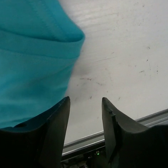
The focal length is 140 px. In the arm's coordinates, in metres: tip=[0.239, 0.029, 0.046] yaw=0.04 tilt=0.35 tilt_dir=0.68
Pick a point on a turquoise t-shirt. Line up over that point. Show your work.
Turquoise t-shirt: at (20, 68)
Where the gripper would land: (78, 81)
Gap right in the image ~ -0.059 m
Gap up in the image ~ 0.032 m
Image right, in the arm's axes = (cos(yaw), sin(yaw)) = (cos(0.04), sin(0.04)) = (0.999, 0.040)
Image up, in the arm's axes = (-sin(yaw), cos(yaw)) = (-0.040, 0.999)
Move = gap right * image right + gap up * image up = -0.059 * (0.999, 0.040) + 0.032 * (-0.040, 0.999) = (-0.060, 0.030) m
Target = tip + move = (0.239, 0.029) + (-0.060, 0.030) = (0.179, 0.059) m
Length of the move = sqrt((-0.060)**2 + 0.030**2) = 0.067 m
Already lined up (within 0.02 m)? 0.067 >= 0.02, so no
